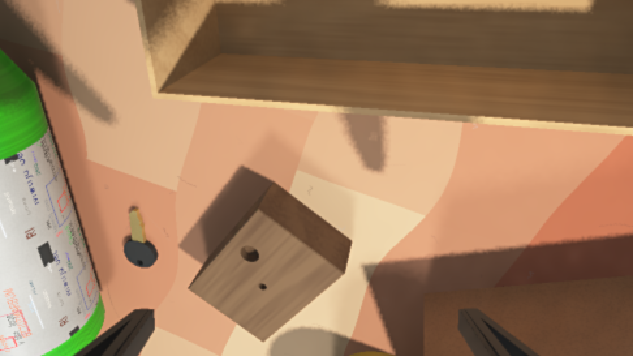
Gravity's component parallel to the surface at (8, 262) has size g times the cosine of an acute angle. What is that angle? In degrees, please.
approx. 37°
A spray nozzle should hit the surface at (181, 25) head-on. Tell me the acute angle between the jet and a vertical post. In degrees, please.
approx. 90°
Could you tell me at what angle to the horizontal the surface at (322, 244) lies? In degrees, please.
approx. 90°
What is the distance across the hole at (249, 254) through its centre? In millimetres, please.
approx. 9 mm
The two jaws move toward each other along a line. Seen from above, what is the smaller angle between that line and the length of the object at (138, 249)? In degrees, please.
approx. 78°
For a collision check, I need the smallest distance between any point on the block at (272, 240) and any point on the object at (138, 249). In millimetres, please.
approx. 30 mm
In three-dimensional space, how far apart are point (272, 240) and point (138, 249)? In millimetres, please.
approx. 94 mm
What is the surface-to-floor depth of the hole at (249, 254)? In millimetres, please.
approx. 5 mm
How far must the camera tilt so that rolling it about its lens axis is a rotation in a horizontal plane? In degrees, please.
approx. 34°
